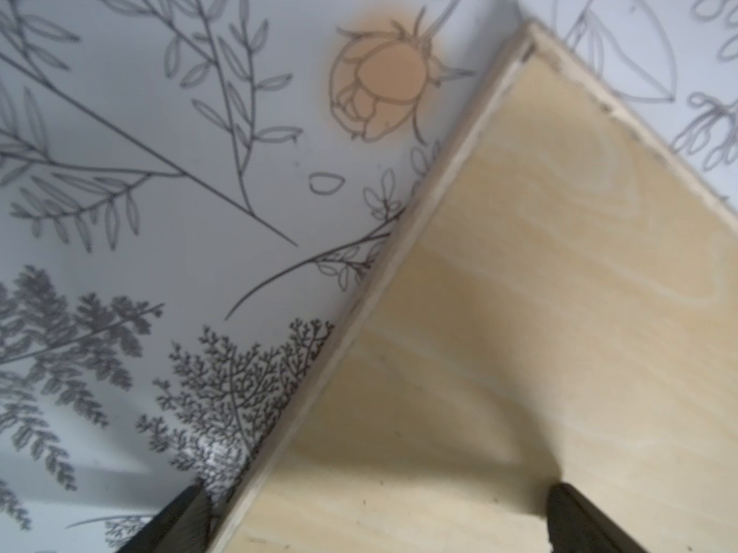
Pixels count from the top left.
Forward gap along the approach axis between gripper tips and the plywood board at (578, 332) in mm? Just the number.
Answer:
10
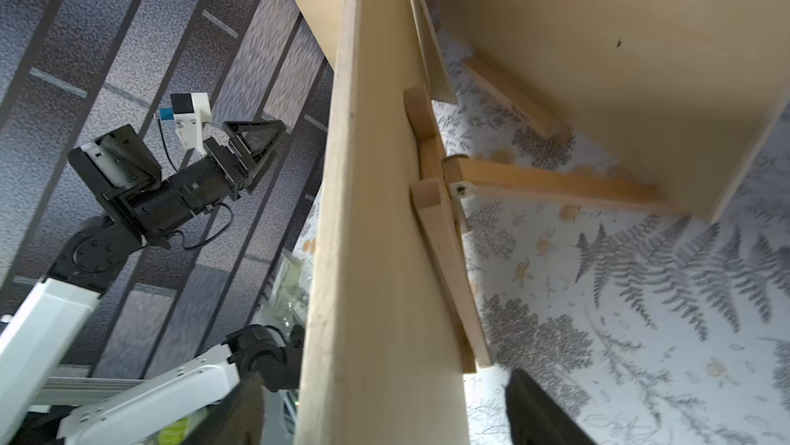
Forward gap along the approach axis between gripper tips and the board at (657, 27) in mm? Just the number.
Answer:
159
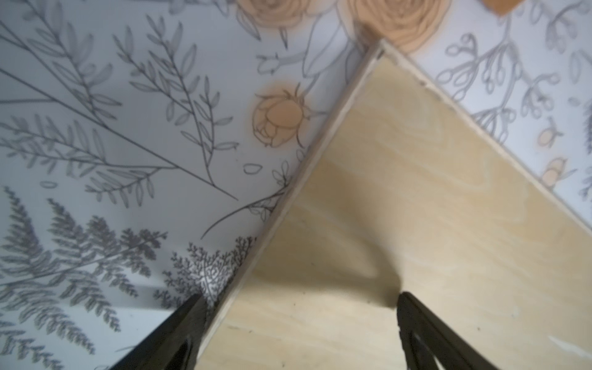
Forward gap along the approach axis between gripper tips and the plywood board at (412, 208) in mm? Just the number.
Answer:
17
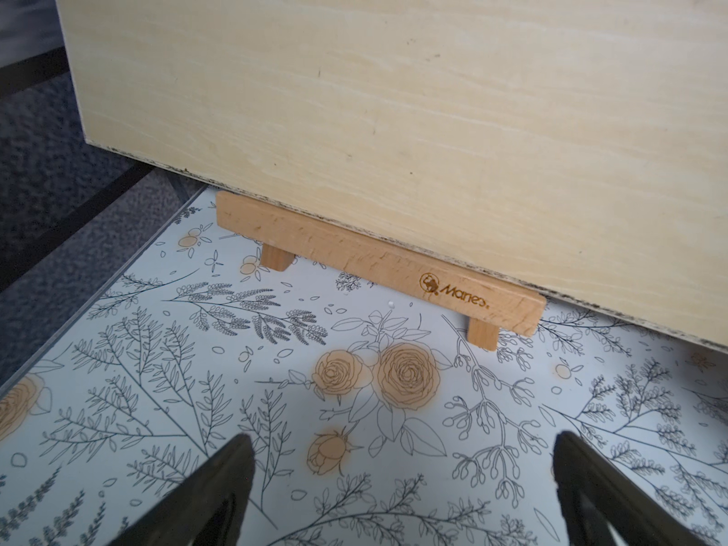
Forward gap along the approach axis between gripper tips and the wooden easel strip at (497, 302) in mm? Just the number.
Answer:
68
